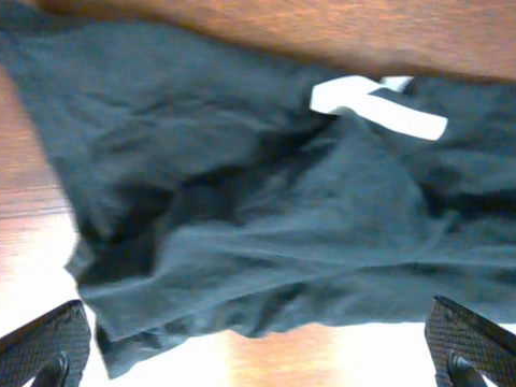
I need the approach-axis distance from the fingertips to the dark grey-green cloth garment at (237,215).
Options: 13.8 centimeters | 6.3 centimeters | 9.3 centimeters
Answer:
9.3 centimeters
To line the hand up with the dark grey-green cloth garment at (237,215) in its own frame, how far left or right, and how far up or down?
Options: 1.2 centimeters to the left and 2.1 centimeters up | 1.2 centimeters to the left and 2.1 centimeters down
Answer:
1.2 centimeters to the left and 2.1 centimeters down
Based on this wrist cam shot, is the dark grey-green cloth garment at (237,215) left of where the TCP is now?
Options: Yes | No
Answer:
Yes
